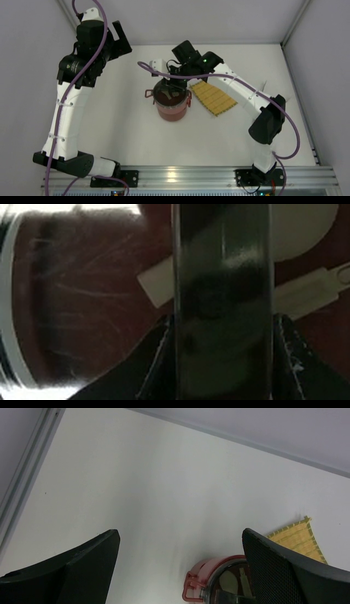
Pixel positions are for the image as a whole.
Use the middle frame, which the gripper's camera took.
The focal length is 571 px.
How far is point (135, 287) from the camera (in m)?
0.187
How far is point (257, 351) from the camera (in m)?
0.138
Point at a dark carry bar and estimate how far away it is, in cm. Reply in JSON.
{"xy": [221, 217], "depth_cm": 13.3}
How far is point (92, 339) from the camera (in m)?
0.184
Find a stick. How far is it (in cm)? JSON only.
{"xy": [326, 286], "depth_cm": 19.9}
